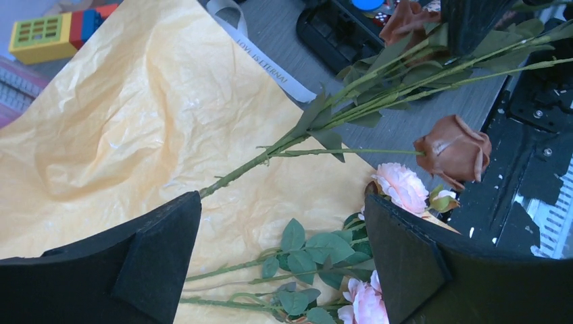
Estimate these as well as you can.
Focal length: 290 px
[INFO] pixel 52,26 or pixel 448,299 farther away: pixel 52,26
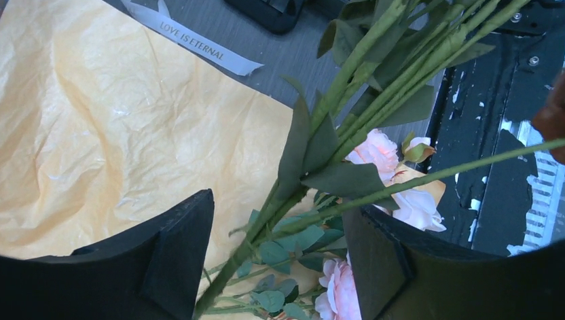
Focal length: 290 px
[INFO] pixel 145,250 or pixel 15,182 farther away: pixel 15,182
